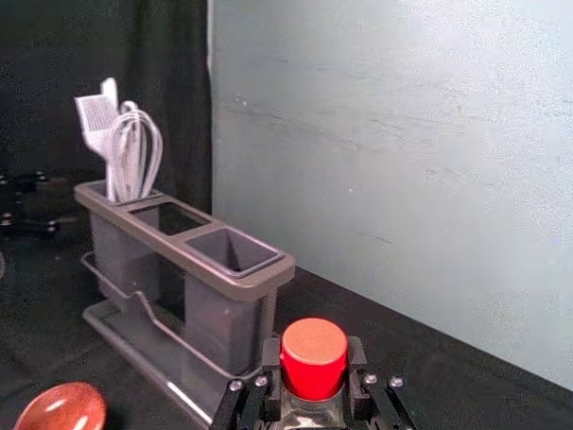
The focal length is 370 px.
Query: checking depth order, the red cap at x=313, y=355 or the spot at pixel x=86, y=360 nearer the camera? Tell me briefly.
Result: Closer: the red cap at x=313, y=355
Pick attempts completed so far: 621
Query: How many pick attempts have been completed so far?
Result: So far, 621 pick attempts have been completed.
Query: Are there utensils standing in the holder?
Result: Yes, there are utensils standing in the holder.
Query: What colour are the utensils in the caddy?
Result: White
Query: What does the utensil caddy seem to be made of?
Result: Plastic
